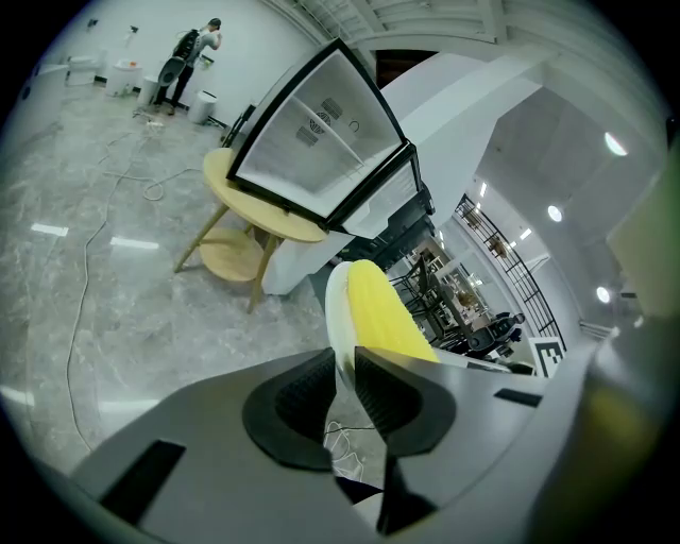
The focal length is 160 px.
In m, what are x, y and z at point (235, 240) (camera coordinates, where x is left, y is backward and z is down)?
(0.614, -0.824, -0.178)

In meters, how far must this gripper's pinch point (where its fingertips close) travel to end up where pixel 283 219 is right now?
0.501

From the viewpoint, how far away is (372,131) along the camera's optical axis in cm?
53.1

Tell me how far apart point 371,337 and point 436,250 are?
618.7 centimetres

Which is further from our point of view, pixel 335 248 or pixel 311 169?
pixel 335 248

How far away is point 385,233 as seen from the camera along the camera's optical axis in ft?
4.475

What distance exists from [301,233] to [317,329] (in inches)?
28.53

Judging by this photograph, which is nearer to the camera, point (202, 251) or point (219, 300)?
point (202, 251)

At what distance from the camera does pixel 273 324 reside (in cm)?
101.9

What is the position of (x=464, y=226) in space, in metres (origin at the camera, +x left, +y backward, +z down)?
(-4.523, -4.934, -1.634)

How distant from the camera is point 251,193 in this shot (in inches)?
17.63

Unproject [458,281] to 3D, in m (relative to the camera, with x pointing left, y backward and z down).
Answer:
(-4.181, -4.998, 0.349)

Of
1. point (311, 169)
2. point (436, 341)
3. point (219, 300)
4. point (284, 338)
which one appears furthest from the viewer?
point (436, 341)

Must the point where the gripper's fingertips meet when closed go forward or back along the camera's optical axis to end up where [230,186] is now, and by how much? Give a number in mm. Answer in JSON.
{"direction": "forward", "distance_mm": 285}

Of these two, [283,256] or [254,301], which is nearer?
[254,301]

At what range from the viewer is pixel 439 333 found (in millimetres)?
2028

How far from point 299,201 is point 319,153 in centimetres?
25.5

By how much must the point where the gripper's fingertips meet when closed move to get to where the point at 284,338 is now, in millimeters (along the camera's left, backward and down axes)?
(397, -903, 405)

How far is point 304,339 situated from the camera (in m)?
1.099

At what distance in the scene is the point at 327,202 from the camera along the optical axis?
655 mm

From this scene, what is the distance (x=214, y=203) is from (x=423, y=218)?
2172mm

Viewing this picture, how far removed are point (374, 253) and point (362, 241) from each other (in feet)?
1.011

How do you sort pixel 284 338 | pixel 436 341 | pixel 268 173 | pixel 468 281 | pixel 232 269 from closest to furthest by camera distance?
1. pixel 268 173
2. pixel 232 269
3. pixel 284 338
4. pixel 436 341
5. pixel 468 281

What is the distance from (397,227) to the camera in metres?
1.382

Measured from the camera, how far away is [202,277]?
0.811 meters

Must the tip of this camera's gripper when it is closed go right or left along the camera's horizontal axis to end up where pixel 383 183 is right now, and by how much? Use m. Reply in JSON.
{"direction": "right", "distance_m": 0.151}

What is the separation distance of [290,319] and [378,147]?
3.858 feet
